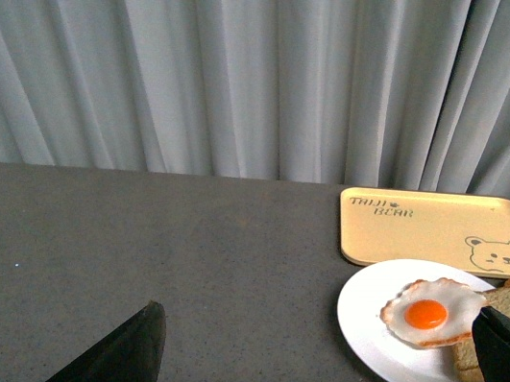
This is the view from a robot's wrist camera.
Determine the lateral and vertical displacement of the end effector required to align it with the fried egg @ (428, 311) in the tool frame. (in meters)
0.149 meters right; 0.206 meters down
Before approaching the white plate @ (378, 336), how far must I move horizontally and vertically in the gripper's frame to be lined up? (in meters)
0.095 meters right; 0.228 meters down
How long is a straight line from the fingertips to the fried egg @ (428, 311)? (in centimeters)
34.8 centimeters
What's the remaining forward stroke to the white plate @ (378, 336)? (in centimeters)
22.3 centimeters
